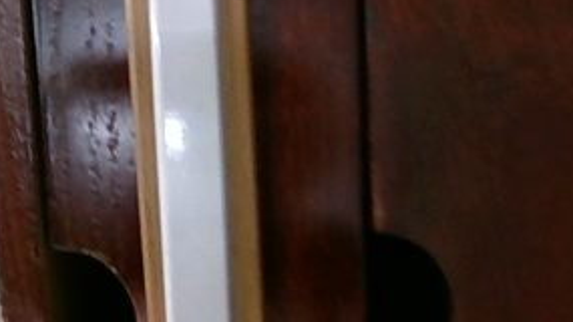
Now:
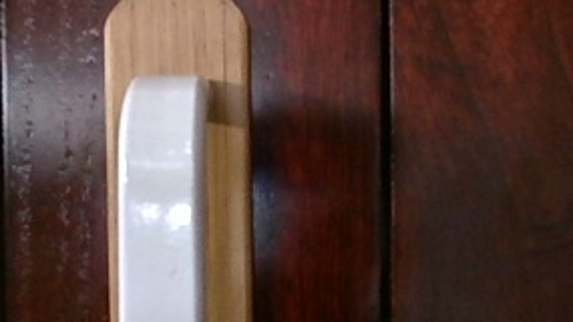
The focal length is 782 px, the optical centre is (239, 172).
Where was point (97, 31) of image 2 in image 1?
out of view
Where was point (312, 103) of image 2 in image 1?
out of view
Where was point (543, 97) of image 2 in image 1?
out of view
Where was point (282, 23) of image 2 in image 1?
out of view
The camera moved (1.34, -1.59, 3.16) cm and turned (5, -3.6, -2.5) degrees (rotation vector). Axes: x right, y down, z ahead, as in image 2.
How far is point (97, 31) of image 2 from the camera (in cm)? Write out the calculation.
Match in image 1: out of view, so can't triangulate
Depth by eye ≈ 16.3 cm
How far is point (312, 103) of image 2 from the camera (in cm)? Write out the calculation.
Match in image 1: out of view, so can't triangulate
Depth by eye ≈ 16.0 cm
